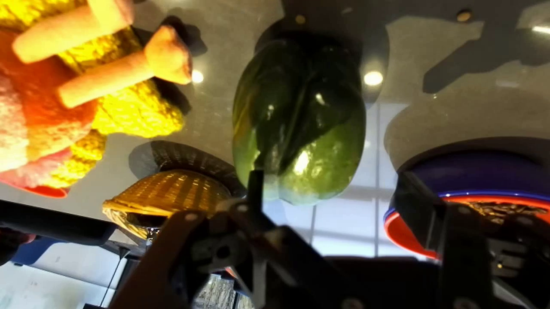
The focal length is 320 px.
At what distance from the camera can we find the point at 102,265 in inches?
205.46

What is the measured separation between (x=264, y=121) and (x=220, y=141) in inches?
6.22

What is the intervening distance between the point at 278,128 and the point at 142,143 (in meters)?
0.23

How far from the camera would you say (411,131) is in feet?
0.78

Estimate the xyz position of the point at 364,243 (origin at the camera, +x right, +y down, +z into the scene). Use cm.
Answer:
(13.9, 13.9, 49.1)

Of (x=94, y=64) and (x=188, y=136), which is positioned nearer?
(x=94, y=64)

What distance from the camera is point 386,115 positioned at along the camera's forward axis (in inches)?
8.98

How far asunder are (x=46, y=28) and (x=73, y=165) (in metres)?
0.15

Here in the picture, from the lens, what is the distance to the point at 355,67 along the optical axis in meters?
0.17

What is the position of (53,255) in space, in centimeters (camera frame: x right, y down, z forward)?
(-320.5, 146.5, 455.8)

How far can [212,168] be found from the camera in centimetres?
35.6

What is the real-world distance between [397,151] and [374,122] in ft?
0.15

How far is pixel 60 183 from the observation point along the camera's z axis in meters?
0.28

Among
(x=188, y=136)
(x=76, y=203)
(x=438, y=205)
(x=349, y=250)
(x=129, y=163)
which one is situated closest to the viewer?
(x=438, y=205)

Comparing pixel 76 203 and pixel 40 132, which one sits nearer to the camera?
pixel 40 132

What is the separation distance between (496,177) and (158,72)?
0.23 metres

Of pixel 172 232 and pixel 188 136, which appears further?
pixel 188 136

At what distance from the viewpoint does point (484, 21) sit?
155 mm

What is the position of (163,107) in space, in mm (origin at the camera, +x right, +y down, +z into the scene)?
(-82, -34, 231)

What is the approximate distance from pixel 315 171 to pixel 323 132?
20 mm

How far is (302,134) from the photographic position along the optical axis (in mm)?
153

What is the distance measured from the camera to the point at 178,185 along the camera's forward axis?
0.33 meters

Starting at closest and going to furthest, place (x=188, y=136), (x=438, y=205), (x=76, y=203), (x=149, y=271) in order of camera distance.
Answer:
(x=149, y=271) < (x=438, y=205) < (x=188, y=136) < (x=76, y=203)
